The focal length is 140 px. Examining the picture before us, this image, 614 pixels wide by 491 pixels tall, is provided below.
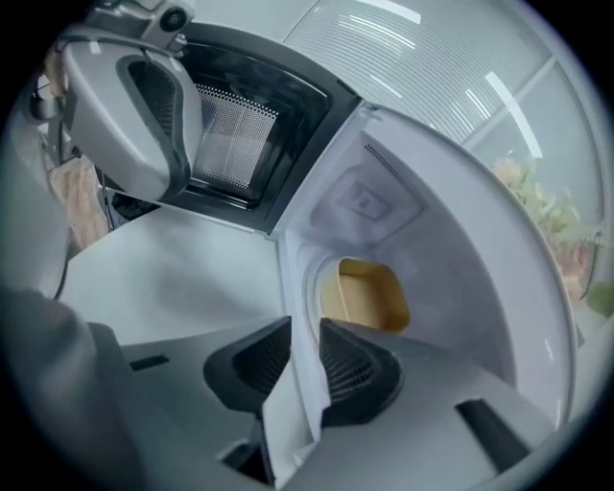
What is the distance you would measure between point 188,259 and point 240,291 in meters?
0.086

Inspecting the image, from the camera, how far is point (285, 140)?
14.1 centimetres

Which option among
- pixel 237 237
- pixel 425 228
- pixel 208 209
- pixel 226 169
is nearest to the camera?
pixel 226 169

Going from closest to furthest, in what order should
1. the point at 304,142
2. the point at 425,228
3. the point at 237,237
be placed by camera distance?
the point at 304,142 → the point at 237,237 → the point at 425,228

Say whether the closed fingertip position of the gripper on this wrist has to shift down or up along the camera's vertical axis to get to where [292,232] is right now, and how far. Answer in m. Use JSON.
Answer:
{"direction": "up", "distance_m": 0.073}

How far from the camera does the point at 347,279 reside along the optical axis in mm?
235

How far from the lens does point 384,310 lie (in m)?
0.227

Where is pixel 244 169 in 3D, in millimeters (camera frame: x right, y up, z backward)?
(-85, 100, -170)

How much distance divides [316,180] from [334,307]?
158 millimetres

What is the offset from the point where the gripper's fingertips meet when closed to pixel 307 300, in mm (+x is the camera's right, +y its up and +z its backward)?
(6, -21, -76)

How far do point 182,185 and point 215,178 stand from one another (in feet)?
0.486

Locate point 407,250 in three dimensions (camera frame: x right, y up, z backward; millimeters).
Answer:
(227, -15, -294)

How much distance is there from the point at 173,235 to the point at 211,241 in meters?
0.060

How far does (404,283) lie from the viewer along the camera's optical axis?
284 mm

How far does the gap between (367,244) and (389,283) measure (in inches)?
4.98

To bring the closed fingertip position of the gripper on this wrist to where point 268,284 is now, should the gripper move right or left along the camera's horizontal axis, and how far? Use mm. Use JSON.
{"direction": "left", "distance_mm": 55}

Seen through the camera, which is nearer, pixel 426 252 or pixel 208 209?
pixel 208 209

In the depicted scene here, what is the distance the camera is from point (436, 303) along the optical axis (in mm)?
212

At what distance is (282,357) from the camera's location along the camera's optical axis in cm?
9.2

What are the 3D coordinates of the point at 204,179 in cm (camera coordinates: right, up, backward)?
(-14.4, 9.0, -16.7)

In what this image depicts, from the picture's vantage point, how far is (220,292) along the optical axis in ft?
0.558

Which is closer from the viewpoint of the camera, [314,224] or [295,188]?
[295,188]

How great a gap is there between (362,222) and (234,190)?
25.2cm

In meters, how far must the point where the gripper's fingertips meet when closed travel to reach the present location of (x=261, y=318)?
0.106

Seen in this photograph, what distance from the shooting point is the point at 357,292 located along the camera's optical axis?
23.2 centimetres

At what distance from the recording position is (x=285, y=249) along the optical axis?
0.222 m

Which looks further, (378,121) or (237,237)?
(237,237)
